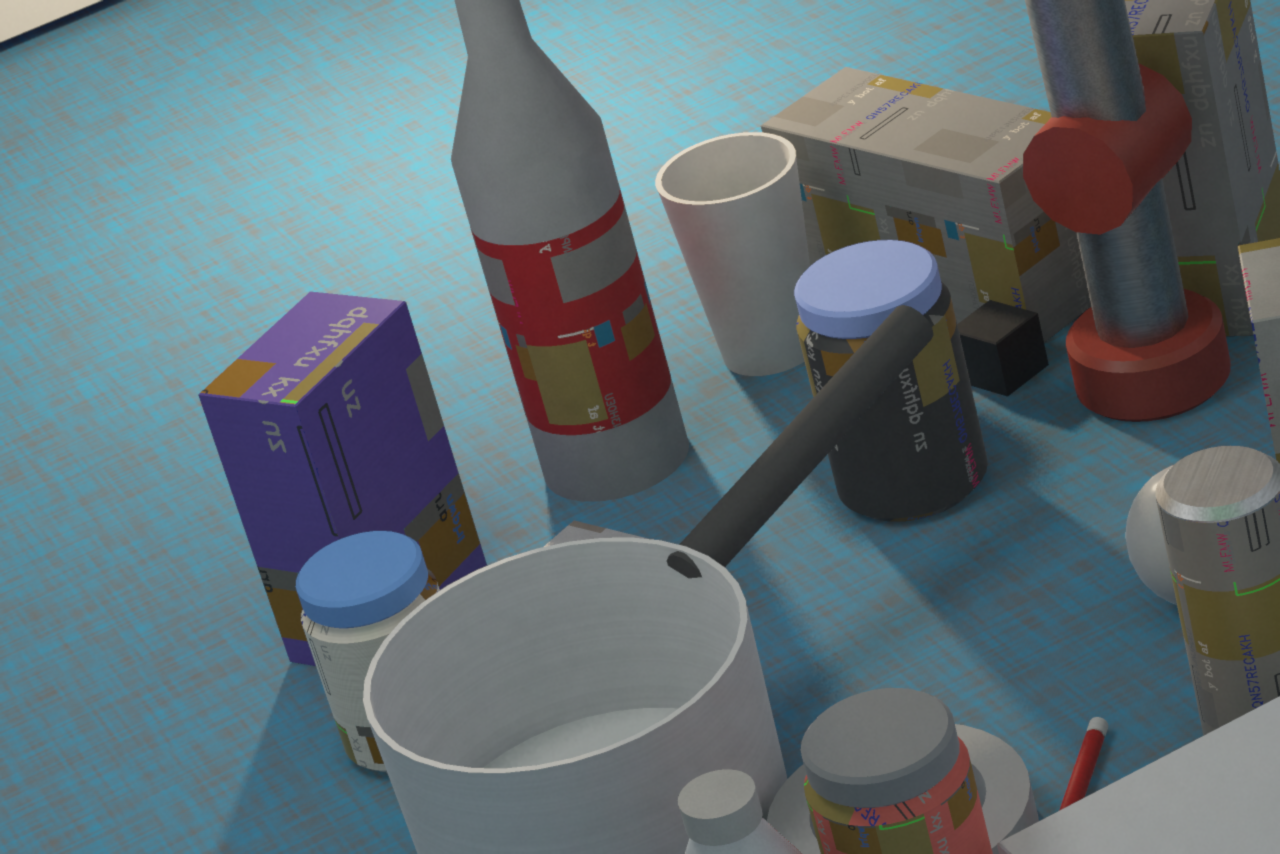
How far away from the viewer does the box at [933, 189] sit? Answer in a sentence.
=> Looking through the camera, the box at [933, 189] is about 1.97 metres away.
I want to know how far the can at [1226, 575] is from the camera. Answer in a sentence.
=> The distance from the camera to the can at [1226, 575] is 1.59 metres.
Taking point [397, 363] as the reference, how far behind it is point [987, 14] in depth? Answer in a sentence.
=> Behind point [397, 363], at a greater camera distance, sits point [987, 14], by 0.47 metres.
